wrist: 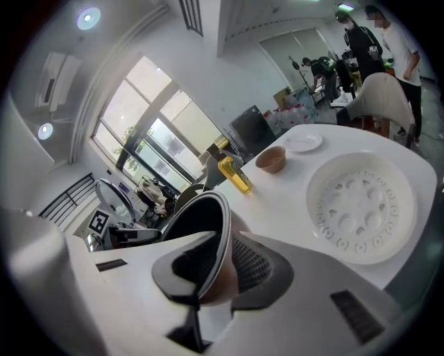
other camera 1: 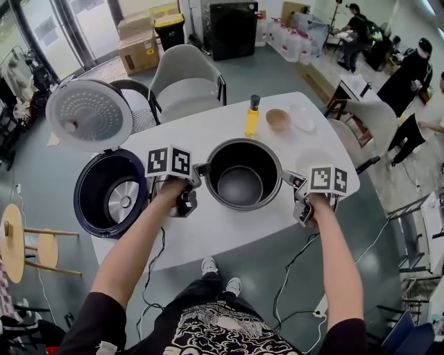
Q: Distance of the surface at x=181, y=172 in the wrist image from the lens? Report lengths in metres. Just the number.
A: 3.85
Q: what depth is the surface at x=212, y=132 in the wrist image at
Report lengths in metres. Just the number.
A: 3.28
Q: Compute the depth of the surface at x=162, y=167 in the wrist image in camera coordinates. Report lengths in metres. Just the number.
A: 3.71
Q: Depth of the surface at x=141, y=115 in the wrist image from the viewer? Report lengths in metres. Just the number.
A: 2.71
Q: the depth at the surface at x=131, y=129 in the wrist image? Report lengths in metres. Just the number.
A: 2.88
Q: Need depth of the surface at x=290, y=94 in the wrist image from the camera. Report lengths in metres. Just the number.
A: 2.21
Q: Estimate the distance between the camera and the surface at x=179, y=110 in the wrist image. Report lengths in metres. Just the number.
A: 2.86
